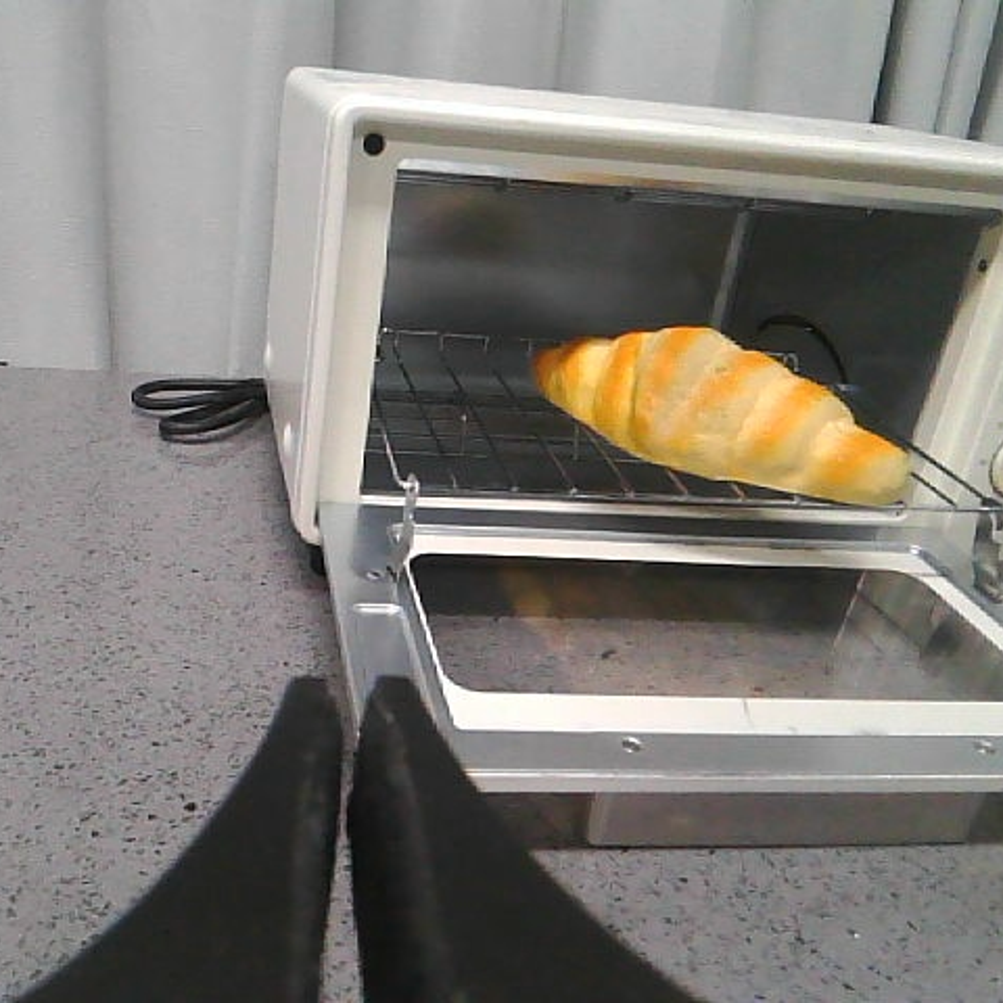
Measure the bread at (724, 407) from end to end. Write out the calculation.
True span: about 15.3 cm
Opposite edges: (540, 351), (907, 464)
Apparent span = sqrt((907 - 540)^2 + (464 - 351)^2) = 384 px
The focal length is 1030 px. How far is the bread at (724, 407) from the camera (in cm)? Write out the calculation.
Distance = focal length * true span / apparent span = 1030 * 15.3 / 384 = 41.0 cm
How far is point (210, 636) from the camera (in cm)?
41.1
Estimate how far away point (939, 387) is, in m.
0.47
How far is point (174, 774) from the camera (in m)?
0.34
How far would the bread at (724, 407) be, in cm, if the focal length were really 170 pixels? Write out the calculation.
Distance = focal length * true span / apparent span = 170 * 15.3 / 384 = 6.8 cm
